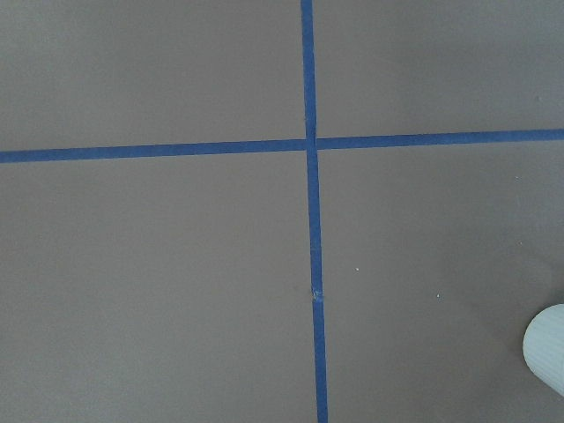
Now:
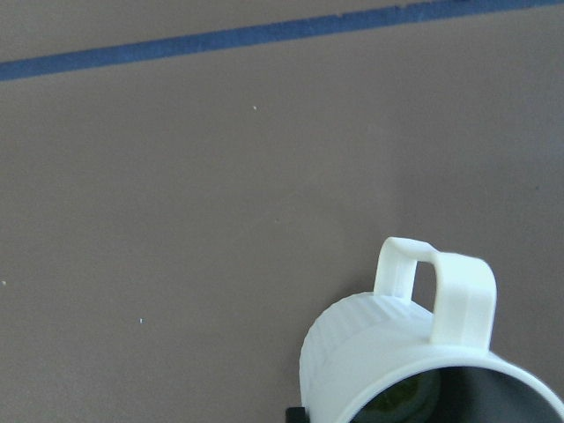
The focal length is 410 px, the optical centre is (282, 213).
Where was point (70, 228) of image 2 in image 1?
[401, 239]
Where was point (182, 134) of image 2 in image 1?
[474, 189]
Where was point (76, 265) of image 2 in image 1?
[402, 261]
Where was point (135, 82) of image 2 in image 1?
[450, 156]
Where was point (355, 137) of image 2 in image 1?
out of view
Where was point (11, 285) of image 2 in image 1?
[362, 270]
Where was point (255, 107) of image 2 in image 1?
[516, 177]
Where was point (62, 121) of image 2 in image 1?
[404, 175]
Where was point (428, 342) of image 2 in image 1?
out of view
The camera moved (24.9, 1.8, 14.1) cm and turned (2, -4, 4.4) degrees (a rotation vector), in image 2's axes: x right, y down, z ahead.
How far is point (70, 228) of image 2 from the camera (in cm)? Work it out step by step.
In image 1: (401, 239)
Lens distortion: small
Corrected for the turn = (401, 239) rotated by (-2, 4, -4.4) degrees = (435, 244)
Parallax in x = 435 − 70 = 365 px
Pixels from centre = 435 − 282 = 153 px
Depth = (focal length × move right − pixels from centre × move ahead) / parallax = (410 × 24.9 − 153 × 14.1) / 365 = (10209 − 2157.3) / 365 = 8051.7 / 365 = 22.1 cm
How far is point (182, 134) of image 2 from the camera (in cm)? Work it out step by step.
In image 1: (474, 189)
Lens distortion: small
Corrected for the turn = (474, 189) rotated by (-2, 4, -4.4) degrees = (508, 186)
Parallax in x = 508 − 182 = 326 px
Pixels from centre = 508 − 282 = 226 px
Depth = (focal length × move right − pixels from centre × move ahead) / parallax = (410 × 24.9 − 226 × 14.1) / 326 = (10209 − 3186.6) / 326 = 7022.4 / 326 = 21.5 cm
